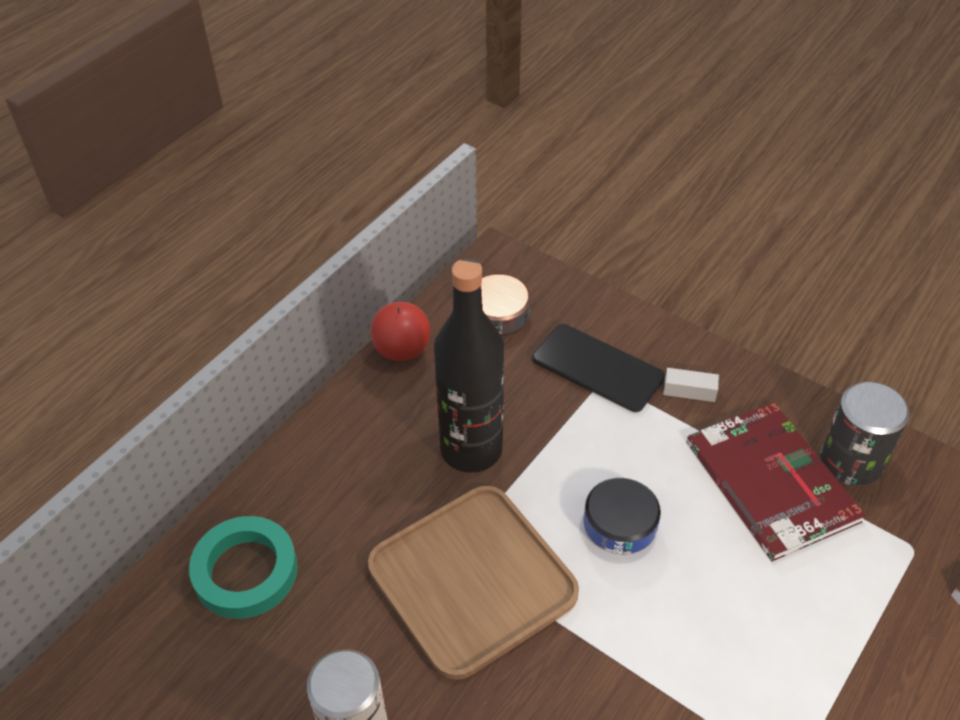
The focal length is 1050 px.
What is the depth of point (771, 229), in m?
2.478
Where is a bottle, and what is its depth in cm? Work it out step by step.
Location: (469, 377)
Opposite edges: (435, 365), (503, 365)
Size in pixels = 503 - 435 = 68 px
True size ≈ 7.3 cm
Depth = focal length * true size / size in pixels = 1050 * 7.3 / 68 = 112.7 cm
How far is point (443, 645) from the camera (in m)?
1.108
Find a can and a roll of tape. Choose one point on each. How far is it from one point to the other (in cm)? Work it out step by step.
Can: at (621, 515), depth ≈ 117.3 cm
Roll of tape: at (256, 595), depth ≈ 112.7 cm
Offset in the image plane ≈ 40.4 cm
Depth offset = 117.3 - 112.7 = 4.6 cm
Distance = sqrt(offset in the image plane^2 + depth offset^2) = sqrt(40.4^2 + 4.6^2) = 40.7 cm
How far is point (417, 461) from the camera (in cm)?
126.8
